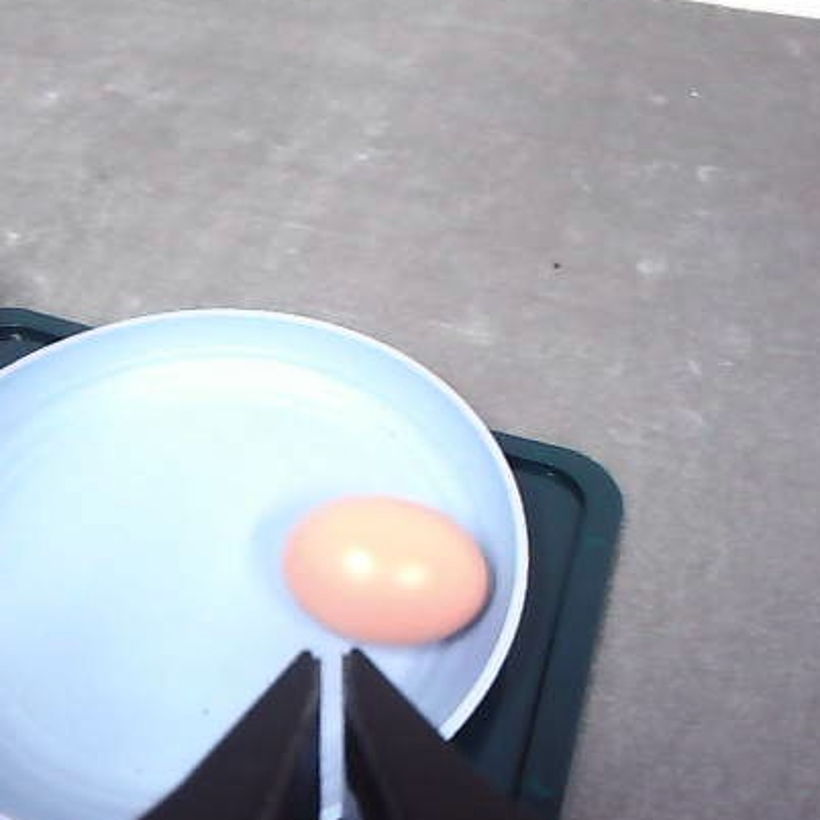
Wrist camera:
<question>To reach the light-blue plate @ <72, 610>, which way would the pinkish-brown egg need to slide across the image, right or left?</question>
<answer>left</answer>
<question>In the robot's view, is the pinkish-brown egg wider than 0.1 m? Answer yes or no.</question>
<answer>no</answer>
